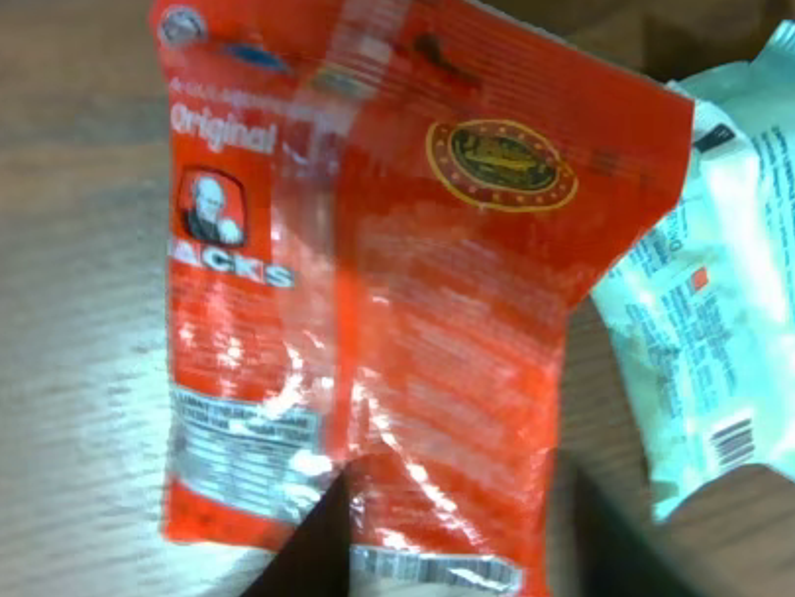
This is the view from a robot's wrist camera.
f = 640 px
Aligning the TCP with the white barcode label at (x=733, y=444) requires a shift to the right.
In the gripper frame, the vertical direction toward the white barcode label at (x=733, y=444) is down.
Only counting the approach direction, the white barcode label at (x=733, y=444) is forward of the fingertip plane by 0.083m.
